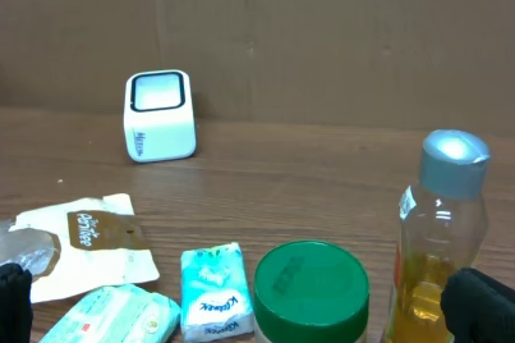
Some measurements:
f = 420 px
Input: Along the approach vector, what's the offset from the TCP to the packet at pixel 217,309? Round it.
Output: Approx. 0.14 metres.
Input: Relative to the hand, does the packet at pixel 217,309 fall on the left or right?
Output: Left.
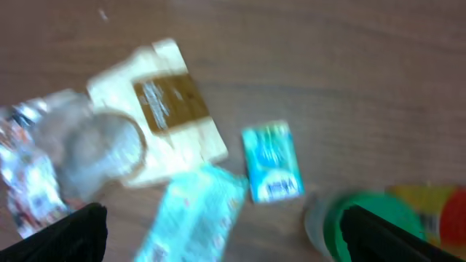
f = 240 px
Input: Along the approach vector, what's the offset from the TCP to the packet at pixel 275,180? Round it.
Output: Approx. 0.12 metres.
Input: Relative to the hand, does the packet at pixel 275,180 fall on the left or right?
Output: Right.
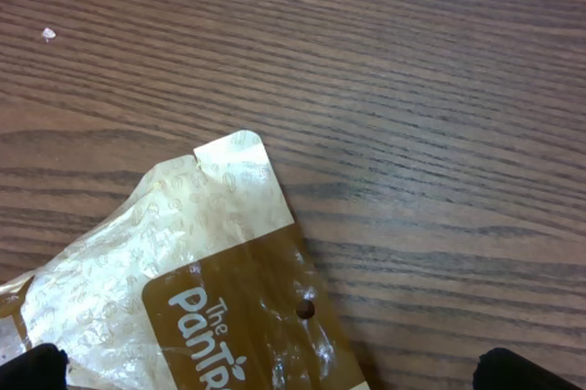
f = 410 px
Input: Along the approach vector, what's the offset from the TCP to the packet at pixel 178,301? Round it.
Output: Approx. 0.05 metres.
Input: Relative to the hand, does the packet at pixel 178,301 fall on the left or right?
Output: Left.
